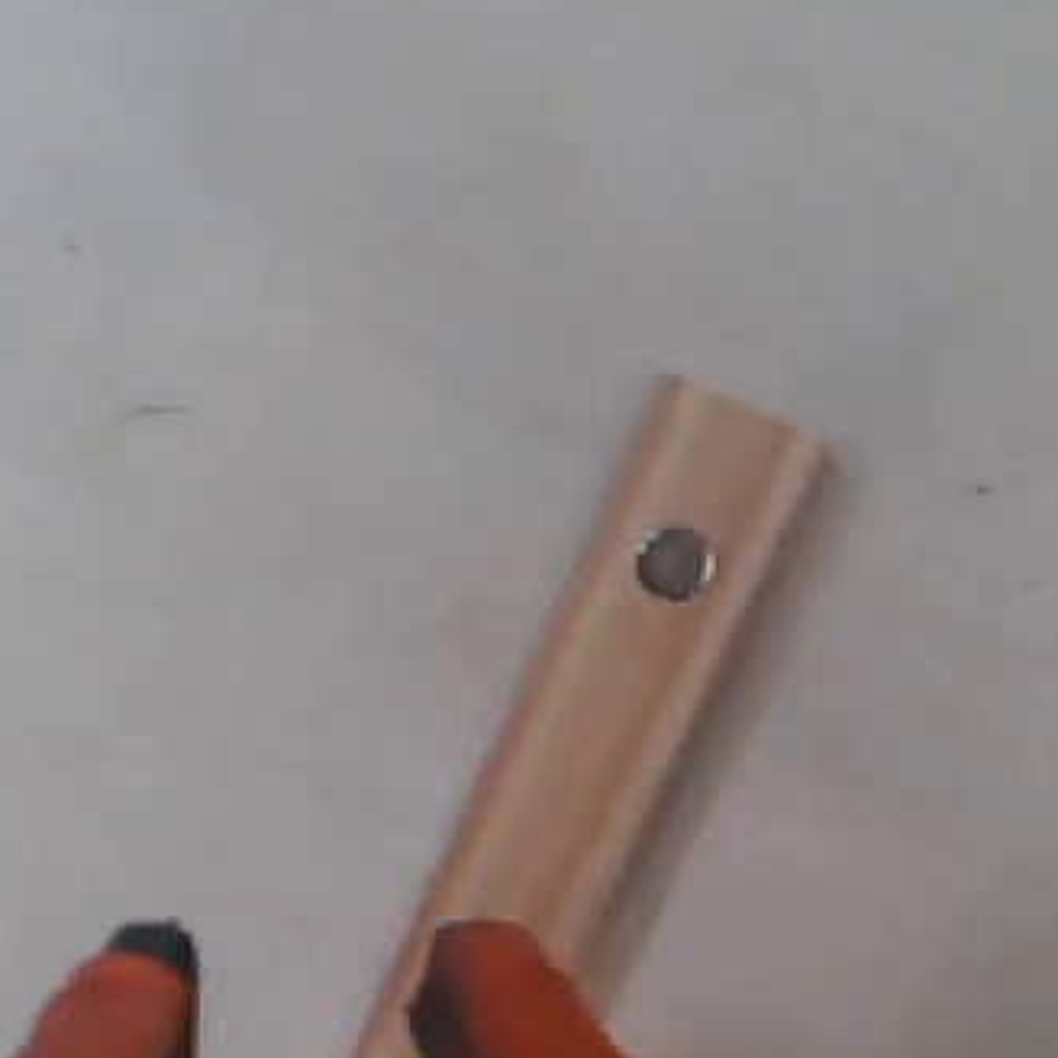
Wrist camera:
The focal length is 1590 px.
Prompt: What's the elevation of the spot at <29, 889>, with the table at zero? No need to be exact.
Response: 0in

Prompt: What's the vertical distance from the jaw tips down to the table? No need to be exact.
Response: 2in

